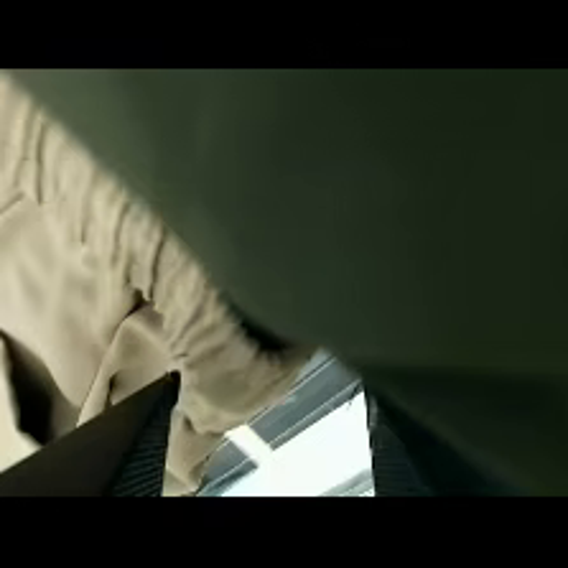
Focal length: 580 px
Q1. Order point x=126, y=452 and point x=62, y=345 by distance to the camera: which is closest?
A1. Point x=126, y=452.

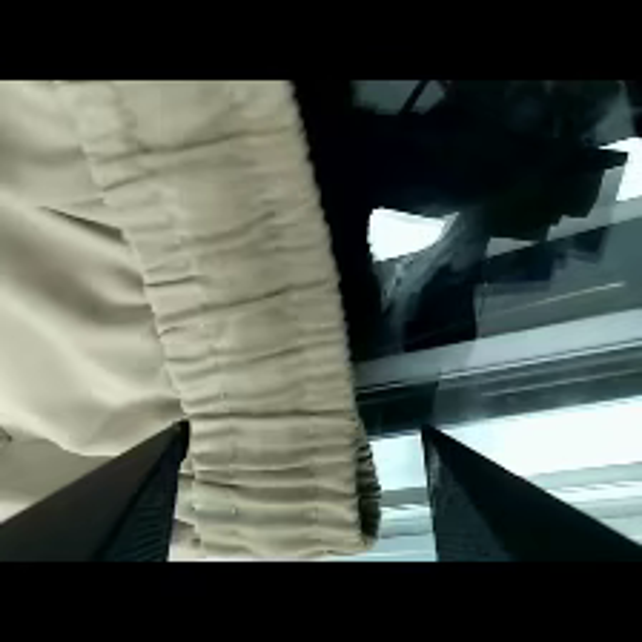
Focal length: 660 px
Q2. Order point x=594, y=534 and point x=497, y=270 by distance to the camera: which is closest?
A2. Point x=594, y=534.

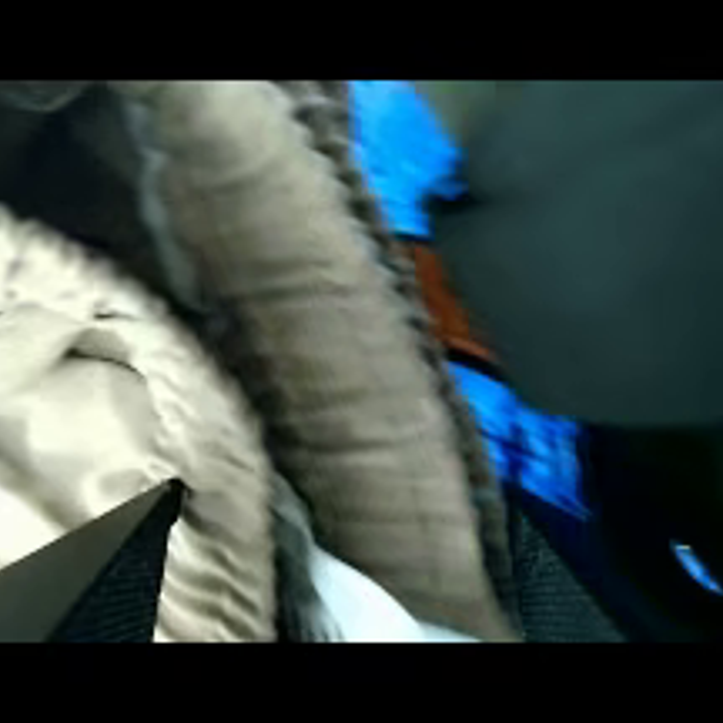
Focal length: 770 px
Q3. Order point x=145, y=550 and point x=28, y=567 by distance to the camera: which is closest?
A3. Point x=28, y=567.

